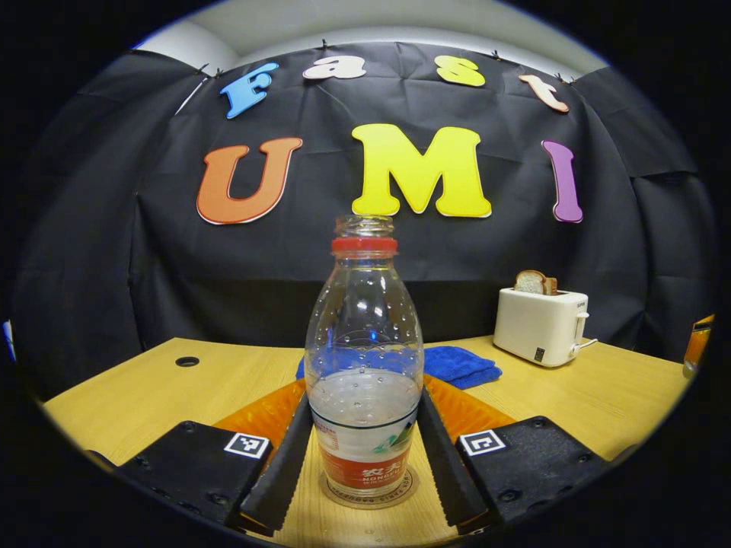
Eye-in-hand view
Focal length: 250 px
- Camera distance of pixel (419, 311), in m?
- 0.504 meters
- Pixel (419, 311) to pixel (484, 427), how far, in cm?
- 43.6 centimeters
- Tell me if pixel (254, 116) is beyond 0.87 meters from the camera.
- no
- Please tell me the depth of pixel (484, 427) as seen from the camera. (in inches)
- 2.9 inches
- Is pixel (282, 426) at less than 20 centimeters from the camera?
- yes
